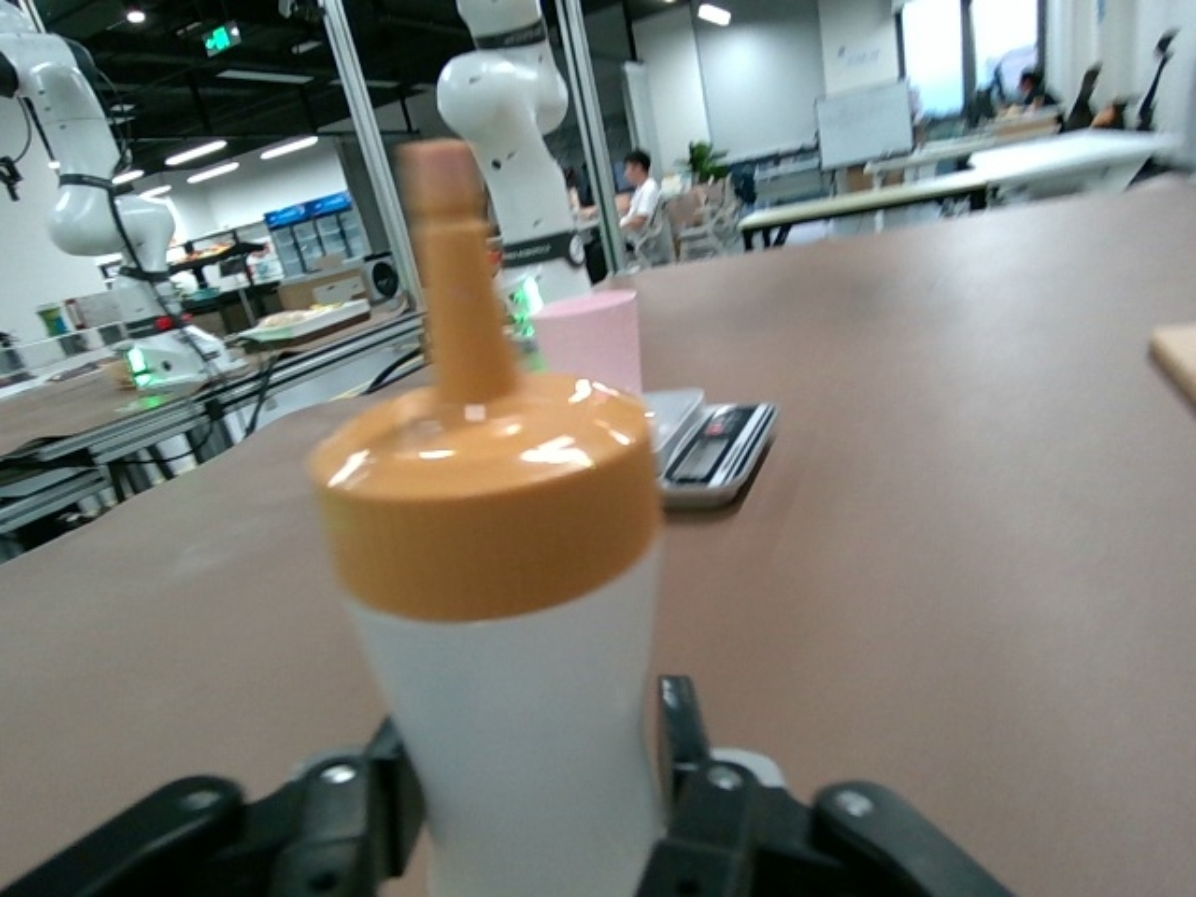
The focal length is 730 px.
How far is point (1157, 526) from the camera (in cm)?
32.3
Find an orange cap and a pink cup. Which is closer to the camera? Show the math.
Orange cap: at (492, 494), depth ≈ 8.9 cm
Pink cup: at (587, 335), depth ≈ 46.9 cm
Compare the depths: 8.9 < 46.9
Closer to the camera: orange cap
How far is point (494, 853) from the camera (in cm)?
11.8
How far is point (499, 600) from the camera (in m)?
0.093
